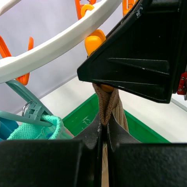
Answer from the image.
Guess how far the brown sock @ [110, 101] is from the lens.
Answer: 12.7 cm
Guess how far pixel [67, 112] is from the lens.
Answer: 61.1 cm
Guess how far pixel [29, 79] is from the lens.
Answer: 65.4 cm
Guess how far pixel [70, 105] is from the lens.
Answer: 63.4 cm
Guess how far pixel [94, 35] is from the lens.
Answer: 11.6 cm
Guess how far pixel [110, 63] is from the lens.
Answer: 11.5 cm
